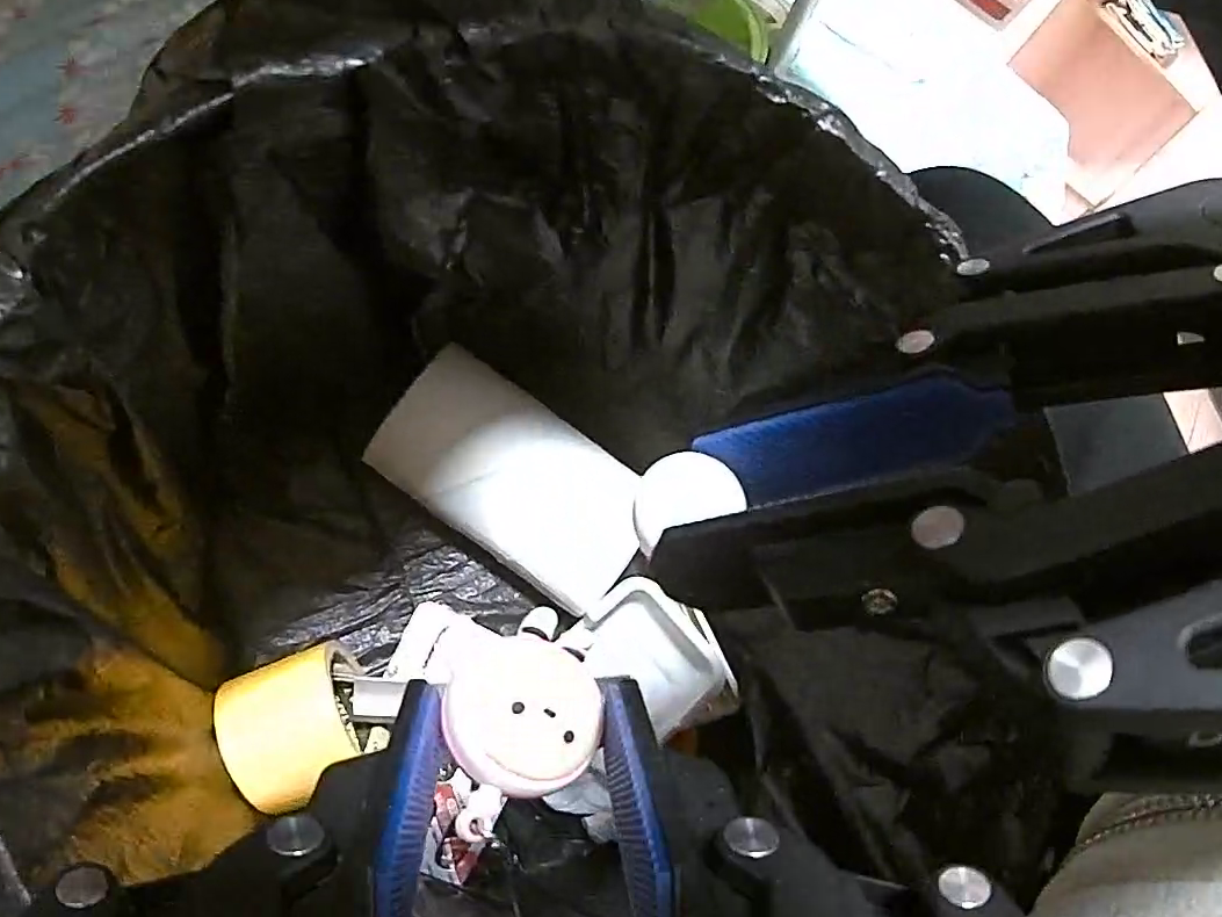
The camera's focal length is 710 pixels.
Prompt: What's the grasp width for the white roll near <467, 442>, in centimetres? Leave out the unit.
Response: 5.2

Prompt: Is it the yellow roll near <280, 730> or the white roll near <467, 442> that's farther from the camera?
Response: white roll

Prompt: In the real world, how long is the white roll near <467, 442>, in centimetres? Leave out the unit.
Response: 9.8

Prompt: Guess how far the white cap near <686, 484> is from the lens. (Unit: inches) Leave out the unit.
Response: 4.6

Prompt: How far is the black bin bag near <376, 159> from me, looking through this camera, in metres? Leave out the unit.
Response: 0.111

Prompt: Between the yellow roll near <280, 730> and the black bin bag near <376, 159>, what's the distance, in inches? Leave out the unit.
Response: 5.9

